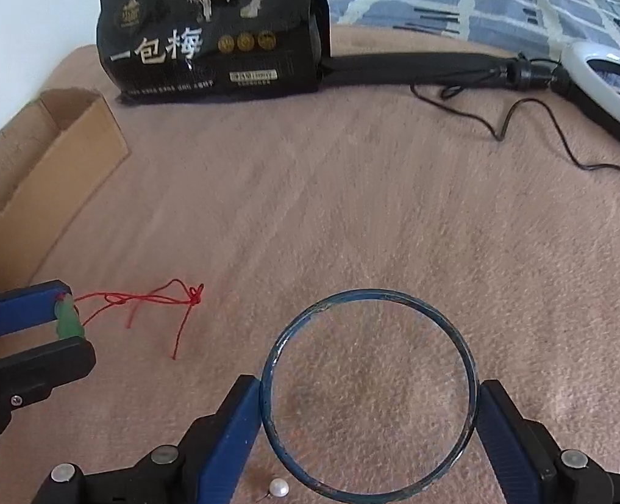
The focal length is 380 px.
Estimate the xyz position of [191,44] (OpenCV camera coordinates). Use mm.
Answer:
(-114, -189, 294)

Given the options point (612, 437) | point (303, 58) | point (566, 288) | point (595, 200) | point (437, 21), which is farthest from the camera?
point (437, 21)

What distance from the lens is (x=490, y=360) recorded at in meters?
0.159

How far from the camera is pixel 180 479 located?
6.8 cm

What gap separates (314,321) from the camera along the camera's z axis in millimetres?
186

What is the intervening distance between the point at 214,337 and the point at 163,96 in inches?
10.65

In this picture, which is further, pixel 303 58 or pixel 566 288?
pixel 303 58

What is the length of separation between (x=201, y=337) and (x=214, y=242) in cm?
6.1

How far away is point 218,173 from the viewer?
0.261 meters

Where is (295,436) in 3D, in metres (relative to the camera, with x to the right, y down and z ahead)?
(-0.008, 0.083, 0.155)

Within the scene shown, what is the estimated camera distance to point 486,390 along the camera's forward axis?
9.5 centimetres

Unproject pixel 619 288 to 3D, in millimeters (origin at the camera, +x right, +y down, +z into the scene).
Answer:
(181, 19, 165)

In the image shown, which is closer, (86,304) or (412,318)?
(412,318)

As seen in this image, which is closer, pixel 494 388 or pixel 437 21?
pixel 494 388

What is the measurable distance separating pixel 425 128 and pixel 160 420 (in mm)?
258

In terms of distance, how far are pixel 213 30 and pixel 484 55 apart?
240mm

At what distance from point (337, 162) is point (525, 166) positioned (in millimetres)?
134

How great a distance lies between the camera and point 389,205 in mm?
222

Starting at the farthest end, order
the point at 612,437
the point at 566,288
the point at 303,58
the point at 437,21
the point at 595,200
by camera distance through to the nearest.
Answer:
the point at 437,21 > the point at 303,58 > the point at 595,200 > the point at 566,288 > the point at 612,437

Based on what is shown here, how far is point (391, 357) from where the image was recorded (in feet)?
0.554

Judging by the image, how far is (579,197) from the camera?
0.678ft

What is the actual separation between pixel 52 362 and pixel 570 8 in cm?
87.1

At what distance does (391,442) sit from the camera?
0.147 metres
